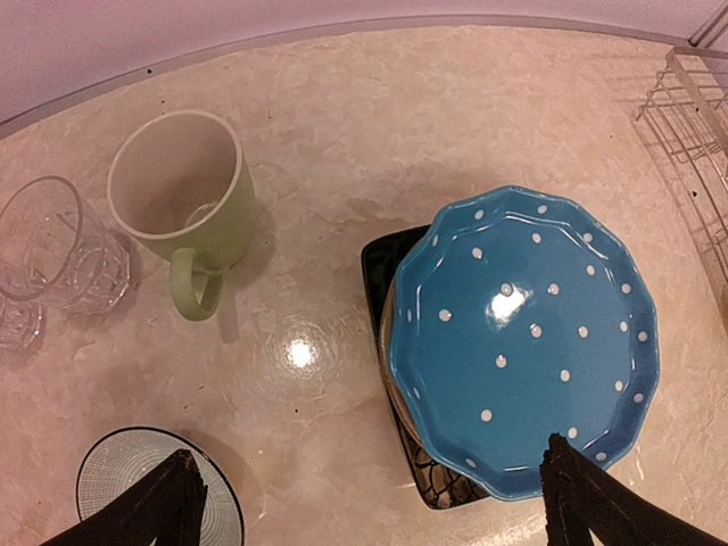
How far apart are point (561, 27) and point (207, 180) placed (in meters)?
0.47

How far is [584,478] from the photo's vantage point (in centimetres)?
7.1

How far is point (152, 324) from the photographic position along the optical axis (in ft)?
0.88

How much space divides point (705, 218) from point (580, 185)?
0.639 feet

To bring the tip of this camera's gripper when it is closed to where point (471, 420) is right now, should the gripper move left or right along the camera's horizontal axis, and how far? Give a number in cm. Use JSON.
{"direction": "right", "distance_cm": 5.9}

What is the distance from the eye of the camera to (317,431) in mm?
260

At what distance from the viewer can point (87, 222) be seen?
0.20m

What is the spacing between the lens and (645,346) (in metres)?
0.23

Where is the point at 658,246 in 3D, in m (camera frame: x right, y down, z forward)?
(0.292, -0.027, 0.327)

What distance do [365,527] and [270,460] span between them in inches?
3.24

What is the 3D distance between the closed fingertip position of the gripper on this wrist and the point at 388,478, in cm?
18.5

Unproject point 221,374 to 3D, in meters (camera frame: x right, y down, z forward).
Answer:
(-0.101, 0.071, 0.265)

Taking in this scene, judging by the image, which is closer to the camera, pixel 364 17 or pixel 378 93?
pixel 378 93

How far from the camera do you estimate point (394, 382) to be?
208mm

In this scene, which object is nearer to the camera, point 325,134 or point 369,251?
point 369,251

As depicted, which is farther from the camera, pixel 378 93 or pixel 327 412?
pixel 378 93

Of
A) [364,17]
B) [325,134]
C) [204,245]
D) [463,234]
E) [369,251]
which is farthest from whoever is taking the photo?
[364,17]

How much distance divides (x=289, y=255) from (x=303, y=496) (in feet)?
0.57

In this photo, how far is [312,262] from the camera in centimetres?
29.3

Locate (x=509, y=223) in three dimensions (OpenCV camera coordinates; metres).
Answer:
(0.096, -0.033, 0.255)

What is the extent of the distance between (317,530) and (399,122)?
0.33 meters

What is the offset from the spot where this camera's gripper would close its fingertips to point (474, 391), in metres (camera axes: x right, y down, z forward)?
(0.062, 0.017, 0.125)

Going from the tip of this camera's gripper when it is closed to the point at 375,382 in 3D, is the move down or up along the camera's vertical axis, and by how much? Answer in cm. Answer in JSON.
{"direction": "down", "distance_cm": 2.5}

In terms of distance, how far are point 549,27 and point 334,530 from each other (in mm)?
580

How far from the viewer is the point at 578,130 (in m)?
0.35

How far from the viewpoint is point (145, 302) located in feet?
0.90

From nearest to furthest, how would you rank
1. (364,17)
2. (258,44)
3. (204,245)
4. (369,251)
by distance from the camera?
(204,245), (369,251), (258,44), (364,17)
